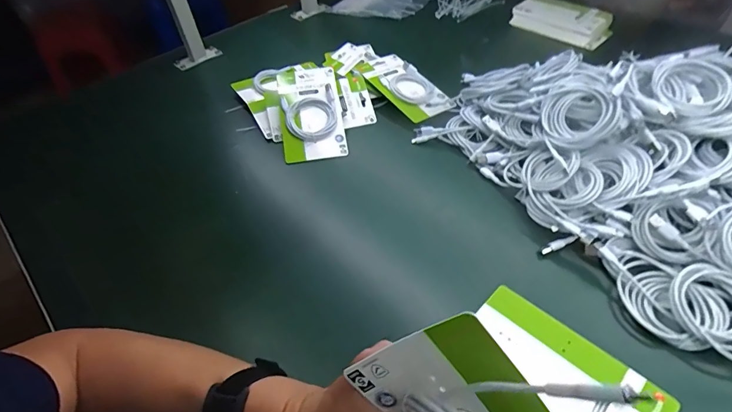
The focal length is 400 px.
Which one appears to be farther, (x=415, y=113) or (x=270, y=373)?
(x=415, y=113)

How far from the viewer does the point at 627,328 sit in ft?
1.445

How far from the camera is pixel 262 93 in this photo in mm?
719

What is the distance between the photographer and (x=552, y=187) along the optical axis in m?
0.501

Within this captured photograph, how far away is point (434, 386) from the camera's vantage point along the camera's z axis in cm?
23.5

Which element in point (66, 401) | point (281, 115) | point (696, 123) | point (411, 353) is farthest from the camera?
point (281, 115)

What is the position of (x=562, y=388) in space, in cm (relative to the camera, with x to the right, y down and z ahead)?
(8.4, 7.8, 17.0)

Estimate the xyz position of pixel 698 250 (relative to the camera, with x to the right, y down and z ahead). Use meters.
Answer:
(0.367, 0.049, 0.438)

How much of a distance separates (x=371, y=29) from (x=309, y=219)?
0.492m

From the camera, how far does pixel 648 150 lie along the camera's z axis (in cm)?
49.7

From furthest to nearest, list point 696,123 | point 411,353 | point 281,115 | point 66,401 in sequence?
point 281,115 > point 696,123 > point 66,401 > point 411,353

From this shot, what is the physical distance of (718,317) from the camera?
399 millimetres

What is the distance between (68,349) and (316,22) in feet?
2.730

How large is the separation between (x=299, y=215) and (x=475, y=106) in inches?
14.25

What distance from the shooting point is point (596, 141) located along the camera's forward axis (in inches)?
20.03

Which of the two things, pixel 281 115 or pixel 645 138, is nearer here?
pixel 645 138

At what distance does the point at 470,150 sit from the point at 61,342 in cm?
53.8

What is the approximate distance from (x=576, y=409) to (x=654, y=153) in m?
0.328

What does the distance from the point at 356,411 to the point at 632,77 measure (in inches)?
20.75

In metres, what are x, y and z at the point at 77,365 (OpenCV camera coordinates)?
(-0.236, 0.130, 0.330)

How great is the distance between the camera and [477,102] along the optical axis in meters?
0.641

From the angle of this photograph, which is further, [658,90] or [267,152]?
[267,152]

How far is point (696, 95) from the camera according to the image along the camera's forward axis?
51.1 centimetres
